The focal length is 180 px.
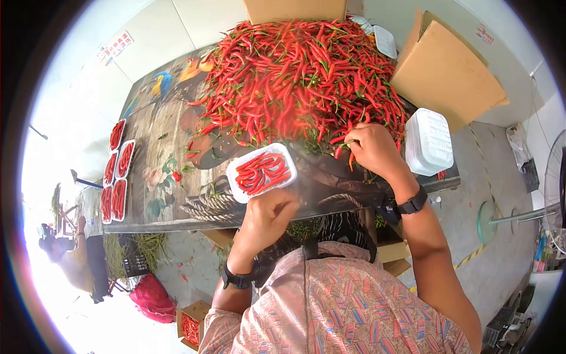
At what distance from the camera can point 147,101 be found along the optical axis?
44.0cm

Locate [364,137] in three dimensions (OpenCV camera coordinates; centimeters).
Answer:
(10.6, -8.0, 27.4)

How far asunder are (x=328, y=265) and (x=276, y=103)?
339mm

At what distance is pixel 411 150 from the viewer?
1.160ft

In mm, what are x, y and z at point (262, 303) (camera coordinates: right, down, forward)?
(-54, 171, 224)

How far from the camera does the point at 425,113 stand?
0.302m

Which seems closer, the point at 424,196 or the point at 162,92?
the point at 424,196

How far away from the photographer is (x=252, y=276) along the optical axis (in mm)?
301

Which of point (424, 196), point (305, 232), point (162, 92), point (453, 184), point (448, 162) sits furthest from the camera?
point (305, 232)

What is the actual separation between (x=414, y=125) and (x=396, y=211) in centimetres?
20.8

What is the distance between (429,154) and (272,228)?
0.333 metres

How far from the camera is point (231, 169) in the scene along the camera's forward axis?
1.192 ft

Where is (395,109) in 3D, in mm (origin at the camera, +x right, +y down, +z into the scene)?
(249, -201, 392)

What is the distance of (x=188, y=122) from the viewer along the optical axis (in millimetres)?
410

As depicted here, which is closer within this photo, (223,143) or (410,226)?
(410,226)

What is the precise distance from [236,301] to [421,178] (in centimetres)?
49.8

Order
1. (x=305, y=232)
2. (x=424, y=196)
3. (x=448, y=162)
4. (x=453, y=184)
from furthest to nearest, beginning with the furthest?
(x=305, y=232) → (x=453, y=184) → (x=448, y=162) → (x=424, y=196)

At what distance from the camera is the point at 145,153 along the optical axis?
0.394m

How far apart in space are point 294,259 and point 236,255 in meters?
0.164

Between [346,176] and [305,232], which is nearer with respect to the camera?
[346,176]

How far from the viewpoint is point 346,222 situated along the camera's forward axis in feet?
1.769

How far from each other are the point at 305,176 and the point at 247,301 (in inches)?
11.09

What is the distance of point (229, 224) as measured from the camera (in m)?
0.357
